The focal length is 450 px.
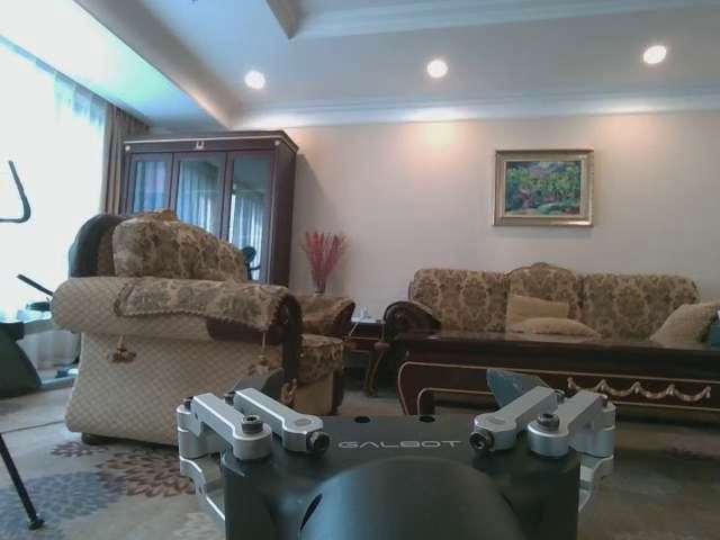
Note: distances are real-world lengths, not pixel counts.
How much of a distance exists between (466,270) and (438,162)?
1042 mm

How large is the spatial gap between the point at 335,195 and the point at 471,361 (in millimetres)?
2735

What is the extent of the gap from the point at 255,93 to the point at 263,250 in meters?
1.517

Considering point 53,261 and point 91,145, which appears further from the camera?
point 91,145

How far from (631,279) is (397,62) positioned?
7.936ft

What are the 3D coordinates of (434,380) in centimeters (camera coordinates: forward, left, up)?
(166.4, -27.6, -39.3)

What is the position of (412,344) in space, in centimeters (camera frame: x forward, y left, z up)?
(166.6, -19.1, -25.8)

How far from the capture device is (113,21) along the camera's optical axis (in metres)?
2.851

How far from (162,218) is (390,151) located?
241.1cm

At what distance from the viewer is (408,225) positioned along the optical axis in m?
3.917

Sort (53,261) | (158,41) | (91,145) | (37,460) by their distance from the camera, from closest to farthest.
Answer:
(37,460)
(158,41)
(53,261)
(91,145)

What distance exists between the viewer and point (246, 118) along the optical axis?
4334mm

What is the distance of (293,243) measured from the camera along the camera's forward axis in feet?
13.502

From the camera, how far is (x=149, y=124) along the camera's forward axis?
443.2cm

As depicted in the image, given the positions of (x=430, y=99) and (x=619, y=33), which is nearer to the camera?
(x=619, y=33)

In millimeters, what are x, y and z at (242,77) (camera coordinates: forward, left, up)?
(3787, 1022, 1713)

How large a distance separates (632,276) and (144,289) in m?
3.288

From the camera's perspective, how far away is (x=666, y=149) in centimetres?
355.2

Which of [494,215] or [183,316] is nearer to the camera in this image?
[183,316]

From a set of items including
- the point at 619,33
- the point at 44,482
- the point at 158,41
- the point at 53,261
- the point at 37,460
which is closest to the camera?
the point at 44,482

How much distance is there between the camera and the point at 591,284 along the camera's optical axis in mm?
3320

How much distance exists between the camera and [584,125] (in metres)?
3.700

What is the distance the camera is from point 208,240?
2274 mm
